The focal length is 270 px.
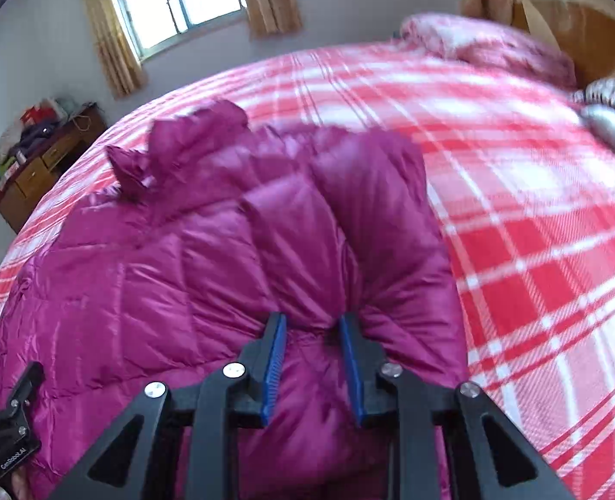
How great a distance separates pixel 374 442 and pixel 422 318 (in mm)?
53

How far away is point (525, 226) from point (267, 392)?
0.632 feet

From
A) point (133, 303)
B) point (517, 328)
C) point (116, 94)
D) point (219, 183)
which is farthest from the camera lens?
point (116, 94)

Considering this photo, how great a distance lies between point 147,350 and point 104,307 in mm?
55

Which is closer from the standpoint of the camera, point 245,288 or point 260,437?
point 260,437

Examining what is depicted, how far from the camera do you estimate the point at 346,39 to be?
138.9 cm

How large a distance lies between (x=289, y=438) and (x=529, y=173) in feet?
0.910

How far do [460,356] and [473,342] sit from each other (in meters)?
0.031

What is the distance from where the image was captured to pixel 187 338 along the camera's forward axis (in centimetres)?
11.0

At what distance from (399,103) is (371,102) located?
0.039 meters

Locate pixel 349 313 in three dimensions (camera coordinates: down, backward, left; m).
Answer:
(0.026, -0.107, -0.018)

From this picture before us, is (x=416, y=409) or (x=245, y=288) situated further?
(x=245, y=288)

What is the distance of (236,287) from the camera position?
0.395 ft

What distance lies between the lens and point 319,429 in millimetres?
83

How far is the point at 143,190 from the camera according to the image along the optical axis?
0.691 feet

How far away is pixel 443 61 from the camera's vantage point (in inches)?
19.35

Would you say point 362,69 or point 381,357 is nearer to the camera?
point 381,357

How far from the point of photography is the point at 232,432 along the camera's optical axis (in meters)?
0.054

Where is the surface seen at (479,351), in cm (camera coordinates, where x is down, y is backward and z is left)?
(4.9, -10.2, -8.4)

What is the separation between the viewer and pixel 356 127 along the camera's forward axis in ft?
0.881

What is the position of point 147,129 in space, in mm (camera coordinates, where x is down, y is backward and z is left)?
(-314, -539, 415)

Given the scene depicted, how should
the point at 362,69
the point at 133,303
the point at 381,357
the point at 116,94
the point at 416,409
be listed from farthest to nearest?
the point at 116,94 → the point at 362,69 → the point at 133,303 → the point at 381,357 → the point at 416,409

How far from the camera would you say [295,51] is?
1479 mm
